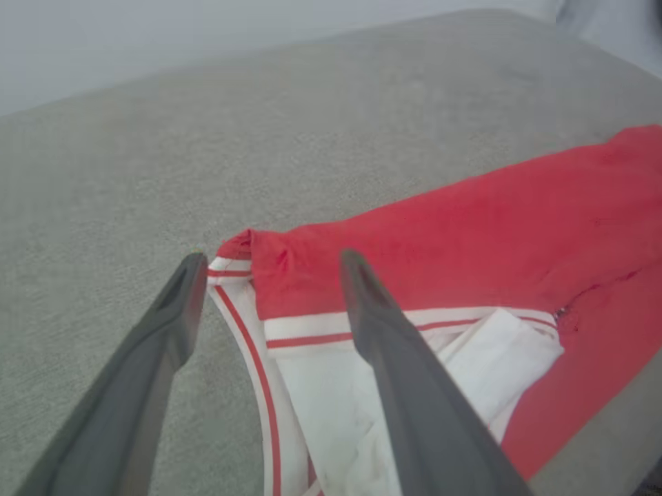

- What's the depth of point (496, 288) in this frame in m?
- Depth: 0.23 meters.
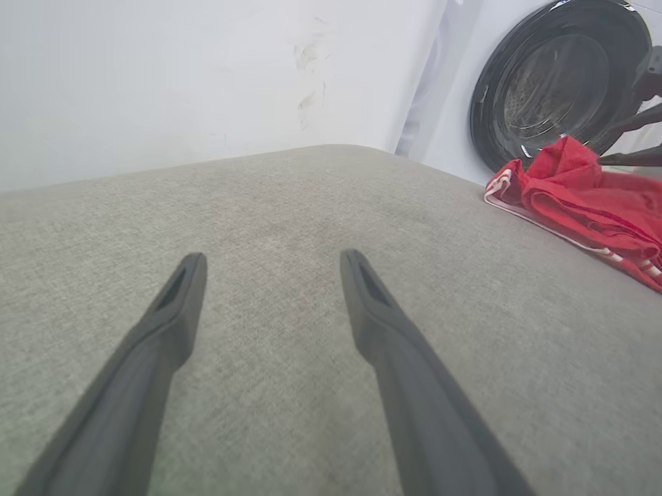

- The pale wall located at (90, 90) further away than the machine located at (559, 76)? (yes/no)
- No.
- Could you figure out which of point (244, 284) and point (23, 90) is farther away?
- Point (23, 90) is further away.
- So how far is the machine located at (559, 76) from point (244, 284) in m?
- Looks like 1.18 meters.
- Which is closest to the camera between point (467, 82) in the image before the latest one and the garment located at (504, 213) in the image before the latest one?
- Pretty sure it's the garment located at (504, 213) in the image before the latest one.
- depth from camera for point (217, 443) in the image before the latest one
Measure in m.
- Around 0.16 meters.
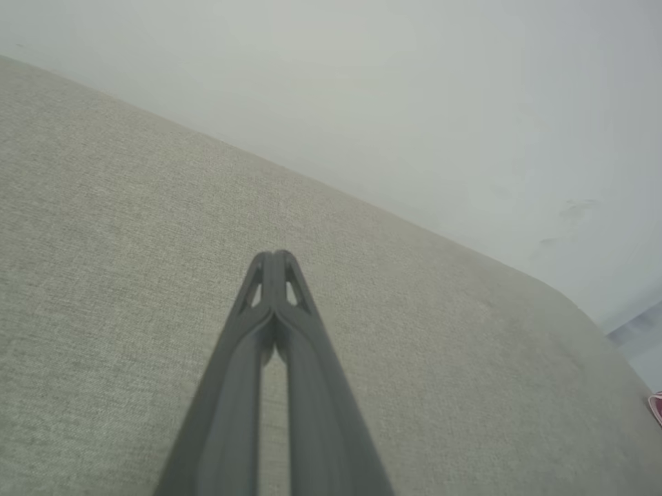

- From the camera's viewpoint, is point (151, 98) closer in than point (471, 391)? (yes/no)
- No.
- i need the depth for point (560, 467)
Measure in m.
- It's about 0.28 meters away.
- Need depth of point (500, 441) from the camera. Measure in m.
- Roughly 0.27 meters from the viewpoint.
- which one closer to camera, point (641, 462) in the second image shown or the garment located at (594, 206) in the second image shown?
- Going with point (641, 462) in the second image shown.
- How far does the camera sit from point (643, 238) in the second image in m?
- Roughly 0.32 meters from the viewpoint.
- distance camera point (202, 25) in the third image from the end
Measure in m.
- Point (202, 25) in the third image from the end sits about 0.50 meters away.
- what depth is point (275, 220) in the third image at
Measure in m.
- Point (275, 220) in the third image sits about 0.32 meters away.
